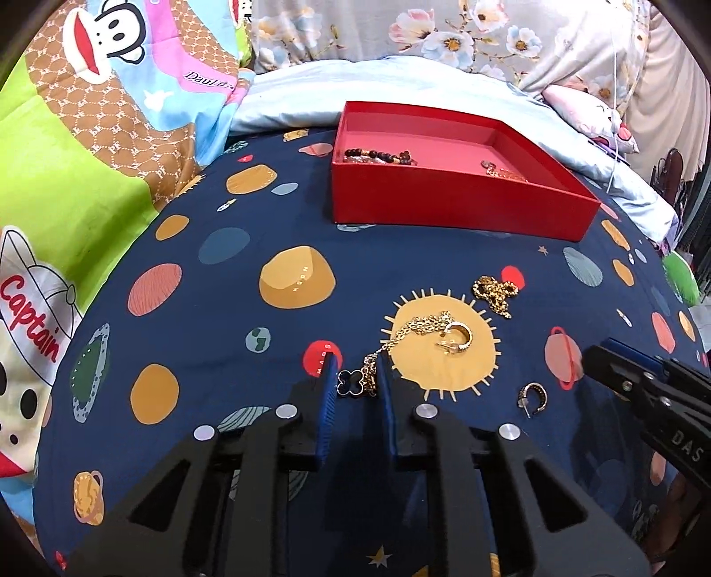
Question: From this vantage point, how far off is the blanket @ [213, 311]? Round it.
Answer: 15 cm

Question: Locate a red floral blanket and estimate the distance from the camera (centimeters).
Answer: not in frame

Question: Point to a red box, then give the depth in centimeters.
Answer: [453, 209], 18 cm

